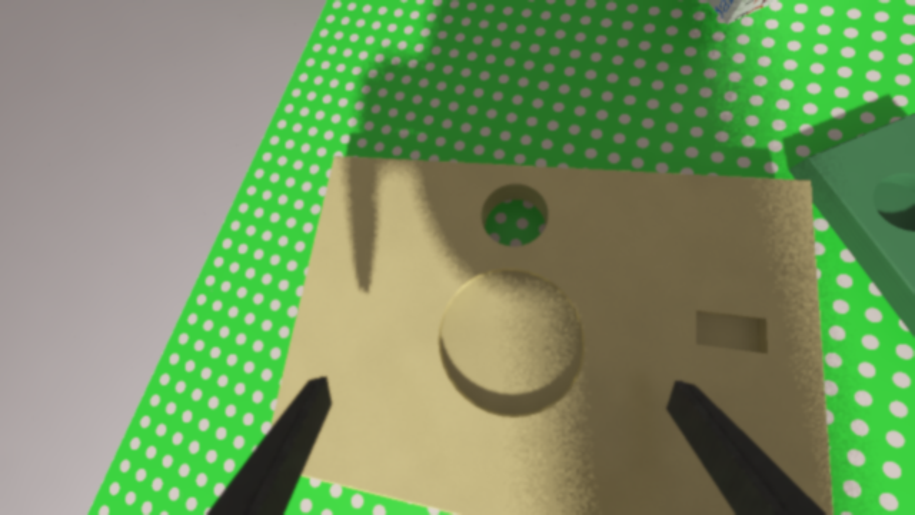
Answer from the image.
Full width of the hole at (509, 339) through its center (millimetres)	50
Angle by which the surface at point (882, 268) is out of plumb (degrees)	1
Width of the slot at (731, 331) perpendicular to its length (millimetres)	11
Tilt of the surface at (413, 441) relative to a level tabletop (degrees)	0
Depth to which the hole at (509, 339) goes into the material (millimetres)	5
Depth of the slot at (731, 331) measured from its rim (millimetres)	4
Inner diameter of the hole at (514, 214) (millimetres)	25
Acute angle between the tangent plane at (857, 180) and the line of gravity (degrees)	90
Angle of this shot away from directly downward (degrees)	16
